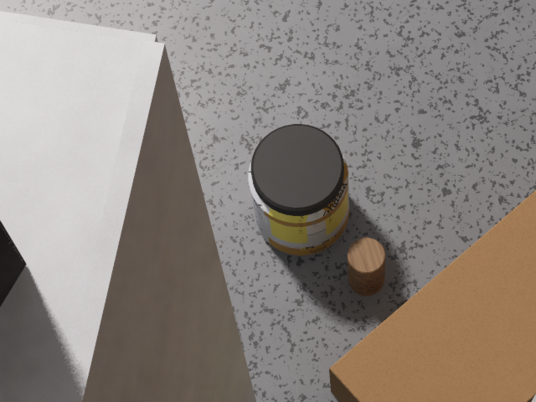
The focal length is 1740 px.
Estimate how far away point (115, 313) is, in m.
0.70
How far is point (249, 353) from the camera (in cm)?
133.8
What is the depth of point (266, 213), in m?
1.29
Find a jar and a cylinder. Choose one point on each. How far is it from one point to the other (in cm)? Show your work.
Jar: at (299, 189), depth ≈ 127.2 cm
Cylinder: at (366, 266), depth ≈ 129.4 cm
Difference across the image ≈ 7.6 cm
Depth difference = 129.4 − 127.2 = 2.2 cm
Straight-line distance = √(difference across the image² + depth difference²) = √(7.6² + 2.2²) = 7.9 cm
